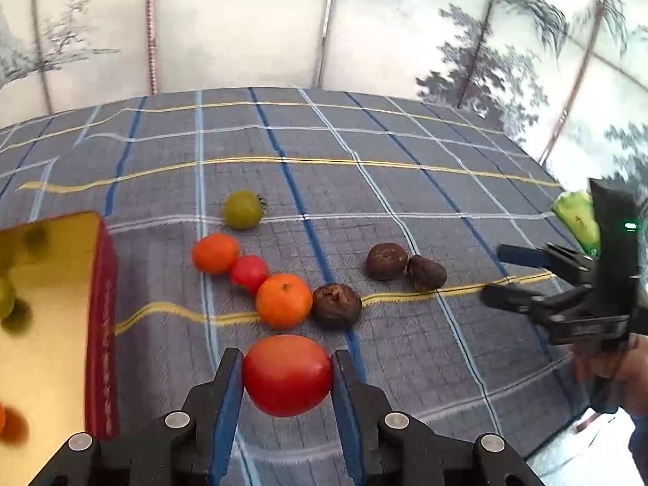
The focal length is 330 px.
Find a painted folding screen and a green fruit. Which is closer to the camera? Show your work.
Painted folding screen: pixel (335, 8), depth ≈ 70.3 cm
Green fruit: pixel (242, 208), depth ≈ 28.8 cm
Comparison: 28.8 < 70.3
Closer: green fruit
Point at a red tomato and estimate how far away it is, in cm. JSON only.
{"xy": [286, 374], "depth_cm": 10.7}
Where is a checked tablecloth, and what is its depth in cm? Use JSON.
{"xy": [390, 338], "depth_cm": 24.6}
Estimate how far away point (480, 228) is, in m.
0.358
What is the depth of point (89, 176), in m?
0.342
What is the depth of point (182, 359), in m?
0.189
